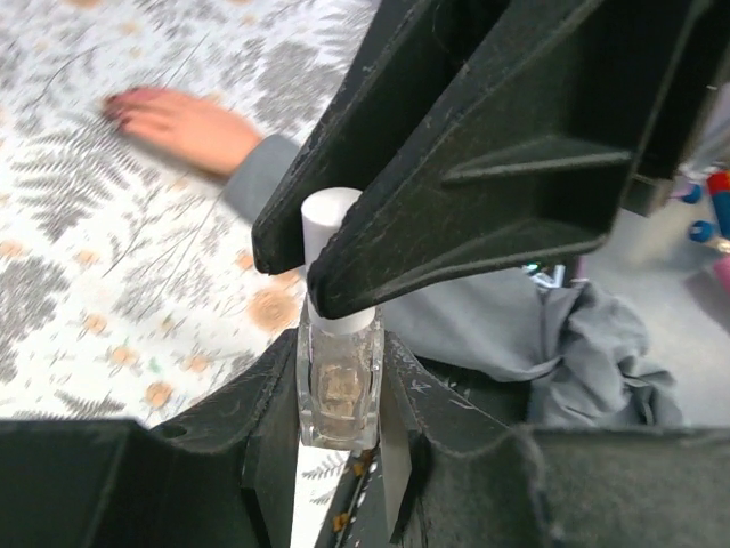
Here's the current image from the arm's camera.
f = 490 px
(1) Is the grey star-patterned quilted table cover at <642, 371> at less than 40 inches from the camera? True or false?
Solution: This photo doesn't show any grey star-patterned quilted table cover.
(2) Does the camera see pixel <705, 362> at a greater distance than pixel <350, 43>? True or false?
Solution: False
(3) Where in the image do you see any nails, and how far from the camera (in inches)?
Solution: <121, 105>, 18 inches
